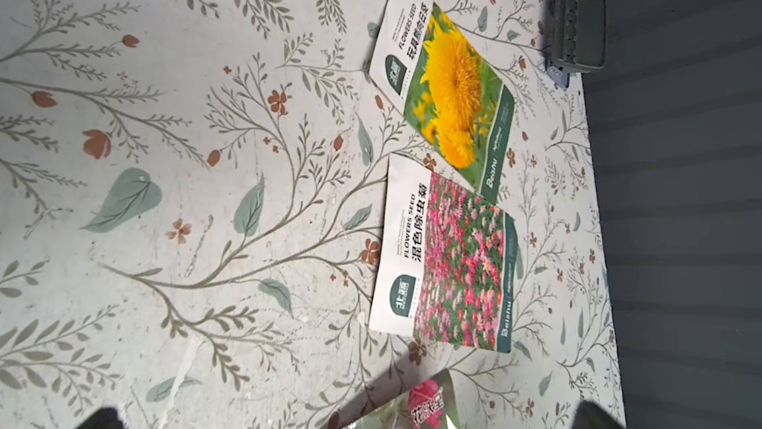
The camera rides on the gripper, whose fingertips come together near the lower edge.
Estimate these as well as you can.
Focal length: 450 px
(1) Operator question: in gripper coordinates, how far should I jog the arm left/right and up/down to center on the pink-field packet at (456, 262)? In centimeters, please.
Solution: It's 9.0 centimeters to the right and 12.2 centimeters down.
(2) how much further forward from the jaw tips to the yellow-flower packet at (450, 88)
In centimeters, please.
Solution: Close to 29.5 centimeters.
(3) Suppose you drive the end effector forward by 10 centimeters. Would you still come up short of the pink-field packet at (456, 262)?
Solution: Yes.
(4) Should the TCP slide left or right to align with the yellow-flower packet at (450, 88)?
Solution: Right, as far as I can tell.
